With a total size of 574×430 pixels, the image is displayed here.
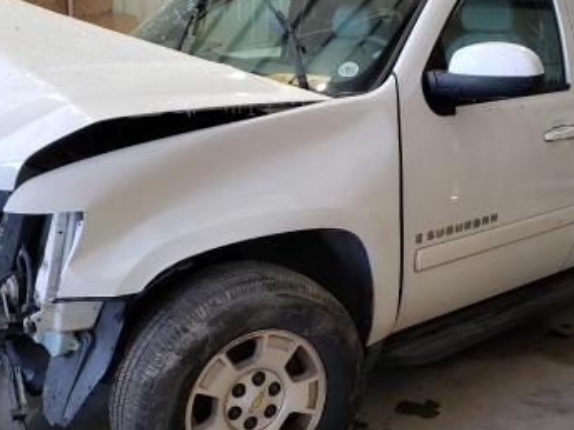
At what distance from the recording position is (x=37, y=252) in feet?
7.01

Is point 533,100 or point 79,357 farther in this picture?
point 533,100

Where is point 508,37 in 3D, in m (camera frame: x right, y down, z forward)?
(0.83, -0.66, 3.00)

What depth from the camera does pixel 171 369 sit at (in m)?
2.16

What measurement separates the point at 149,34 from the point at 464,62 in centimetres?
157

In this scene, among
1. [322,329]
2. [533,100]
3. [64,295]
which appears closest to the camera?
[64,295]

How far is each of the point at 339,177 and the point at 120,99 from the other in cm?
68

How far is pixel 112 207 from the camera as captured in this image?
200 centimetres

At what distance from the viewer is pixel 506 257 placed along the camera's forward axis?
3.01m

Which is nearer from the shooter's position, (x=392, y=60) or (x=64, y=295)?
(x=64, y=295)

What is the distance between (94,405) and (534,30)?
2239 mm

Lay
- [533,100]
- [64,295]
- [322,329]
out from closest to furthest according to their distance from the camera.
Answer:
1. [64,295]
2. [322,329]
3. [533,100]

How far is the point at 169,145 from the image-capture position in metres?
2.06

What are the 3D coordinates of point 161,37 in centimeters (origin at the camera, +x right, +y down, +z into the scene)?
(-53, -75, 343)

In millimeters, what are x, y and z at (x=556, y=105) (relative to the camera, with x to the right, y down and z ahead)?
(1019, -413, 3031)

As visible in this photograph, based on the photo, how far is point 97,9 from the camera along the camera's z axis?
8.69 metres

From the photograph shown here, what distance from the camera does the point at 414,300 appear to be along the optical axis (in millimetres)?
2742

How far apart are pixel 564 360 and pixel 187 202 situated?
2.26m

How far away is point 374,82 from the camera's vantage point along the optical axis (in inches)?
99.0

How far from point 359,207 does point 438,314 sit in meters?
0.71

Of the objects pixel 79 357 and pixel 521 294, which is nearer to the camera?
pixel 79 357

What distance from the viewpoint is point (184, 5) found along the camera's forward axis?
11.7ft

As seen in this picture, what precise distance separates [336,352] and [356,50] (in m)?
0.98
